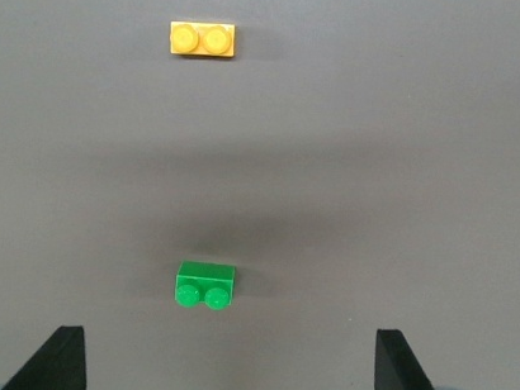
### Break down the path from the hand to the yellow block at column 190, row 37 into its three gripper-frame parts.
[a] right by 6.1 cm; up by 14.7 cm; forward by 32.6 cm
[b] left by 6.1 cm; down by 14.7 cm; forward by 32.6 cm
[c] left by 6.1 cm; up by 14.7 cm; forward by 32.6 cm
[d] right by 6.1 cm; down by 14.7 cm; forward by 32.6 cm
[c]

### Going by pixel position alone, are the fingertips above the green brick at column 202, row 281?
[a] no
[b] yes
[a]

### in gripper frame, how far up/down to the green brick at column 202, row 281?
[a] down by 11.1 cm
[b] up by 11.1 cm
[a]

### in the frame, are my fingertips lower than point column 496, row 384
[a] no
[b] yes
[a]

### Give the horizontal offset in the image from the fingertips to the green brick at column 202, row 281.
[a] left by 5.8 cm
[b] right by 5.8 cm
[a]

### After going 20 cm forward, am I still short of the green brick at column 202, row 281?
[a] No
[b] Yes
[b]

